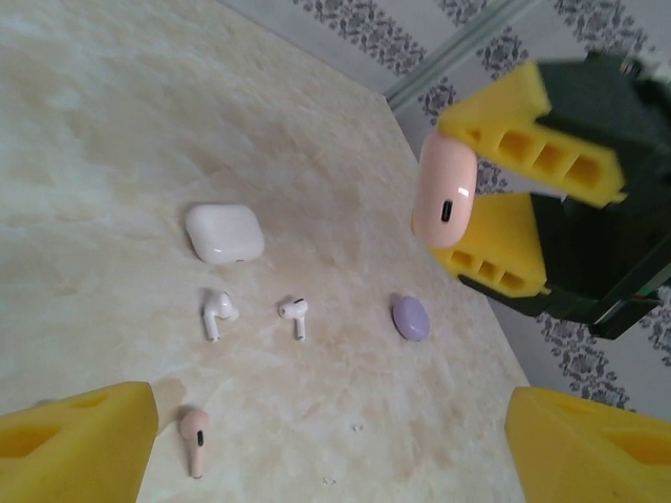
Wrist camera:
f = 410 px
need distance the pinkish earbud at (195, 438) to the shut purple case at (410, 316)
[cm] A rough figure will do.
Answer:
27
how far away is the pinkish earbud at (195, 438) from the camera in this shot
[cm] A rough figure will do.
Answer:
21
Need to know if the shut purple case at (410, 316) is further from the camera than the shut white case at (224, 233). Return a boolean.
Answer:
true
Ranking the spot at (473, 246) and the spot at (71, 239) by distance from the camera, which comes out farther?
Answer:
spot at (71, 239)
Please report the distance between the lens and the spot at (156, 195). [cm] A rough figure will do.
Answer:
28
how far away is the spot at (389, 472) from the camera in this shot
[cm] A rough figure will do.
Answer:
32
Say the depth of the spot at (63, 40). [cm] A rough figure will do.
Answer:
29
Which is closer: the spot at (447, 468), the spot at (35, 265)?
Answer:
spot at (35, 265)
